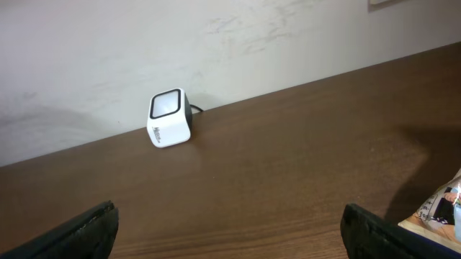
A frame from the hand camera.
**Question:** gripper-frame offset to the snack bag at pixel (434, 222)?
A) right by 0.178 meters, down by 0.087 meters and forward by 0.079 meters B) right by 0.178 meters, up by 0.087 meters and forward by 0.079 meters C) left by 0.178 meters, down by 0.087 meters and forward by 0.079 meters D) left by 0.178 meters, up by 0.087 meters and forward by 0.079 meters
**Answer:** A

